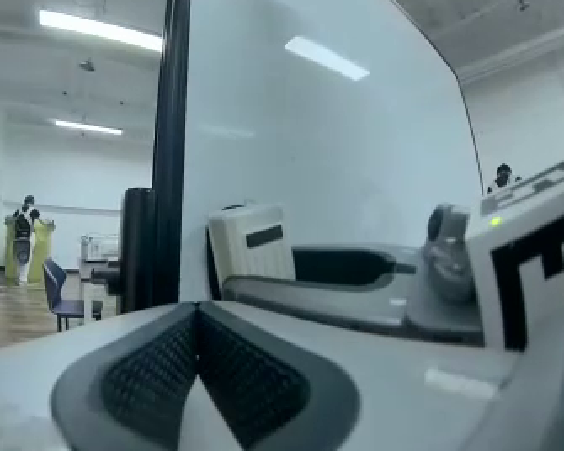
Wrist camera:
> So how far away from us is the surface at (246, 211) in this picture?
About 16.9 centimeters.
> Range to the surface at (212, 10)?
About 21.0 centimeters.
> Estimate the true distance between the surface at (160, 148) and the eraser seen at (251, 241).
About 9.5 centimeters.
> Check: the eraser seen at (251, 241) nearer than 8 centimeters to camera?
No.
